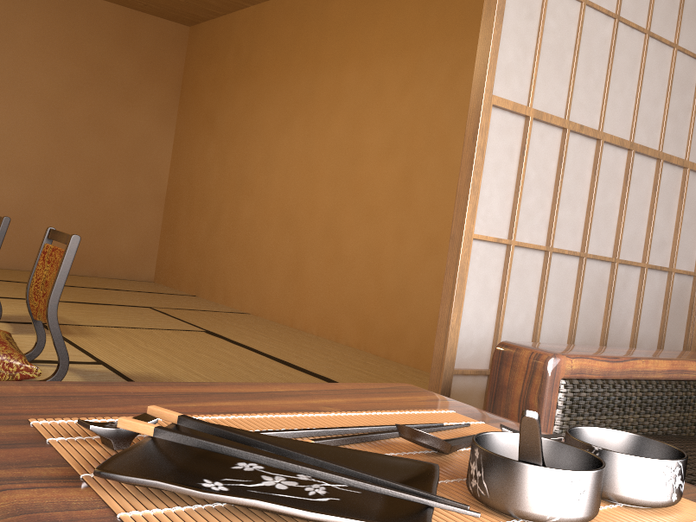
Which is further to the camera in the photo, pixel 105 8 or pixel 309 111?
pixel 105 8

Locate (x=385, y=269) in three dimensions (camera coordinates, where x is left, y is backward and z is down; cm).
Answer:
(-23, -465, 5)

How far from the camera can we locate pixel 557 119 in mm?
1757

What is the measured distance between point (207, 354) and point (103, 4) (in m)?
4.43

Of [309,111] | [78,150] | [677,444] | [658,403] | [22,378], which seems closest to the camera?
[677,444]

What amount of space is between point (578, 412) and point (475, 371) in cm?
47

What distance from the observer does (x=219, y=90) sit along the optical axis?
22.1 feet

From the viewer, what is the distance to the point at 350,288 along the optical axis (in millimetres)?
4915

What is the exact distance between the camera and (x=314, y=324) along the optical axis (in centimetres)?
520

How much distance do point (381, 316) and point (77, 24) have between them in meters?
4.17

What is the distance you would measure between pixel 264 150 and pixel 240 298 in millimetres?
1175

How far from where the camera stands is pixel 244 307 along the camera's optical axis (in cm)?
600

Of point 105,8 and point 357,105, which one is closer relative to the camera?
point 357,105

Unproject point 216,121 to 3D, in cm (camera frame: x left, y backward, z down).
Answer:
(115, -673, -123)

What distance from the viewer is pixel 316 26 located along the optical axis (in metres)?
5.56

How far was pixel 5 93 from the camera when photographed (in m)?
6.53

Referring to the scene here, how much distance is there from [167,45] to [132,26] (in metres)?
0.36

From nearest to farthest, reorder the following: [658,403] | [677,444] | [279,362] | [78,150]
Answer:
[677,444] < [658,403] < [279,362] < [78,150]

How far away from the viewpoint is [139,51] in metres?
7.15

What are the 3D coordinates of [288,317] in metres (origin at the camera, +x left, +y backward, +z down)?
(0.42, -5.47, 0.40)

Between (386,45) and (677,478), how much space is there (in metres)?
4.61

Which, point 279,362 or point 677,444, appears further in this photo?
point 279,362

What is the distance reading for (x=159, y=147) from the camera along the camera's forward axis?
7367 millimetres
